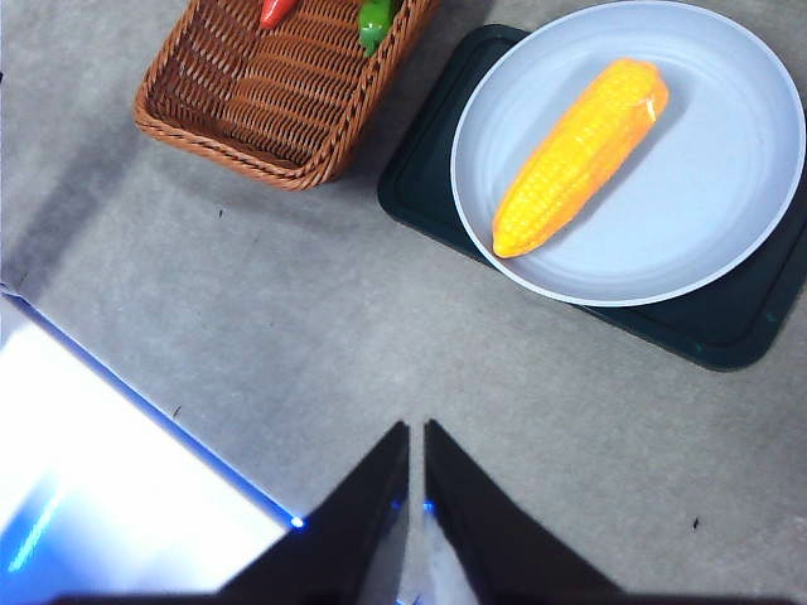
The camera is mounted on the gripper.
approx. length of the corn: 5 inches
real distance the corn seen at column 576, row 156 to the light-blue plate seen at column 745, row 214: 4 inches
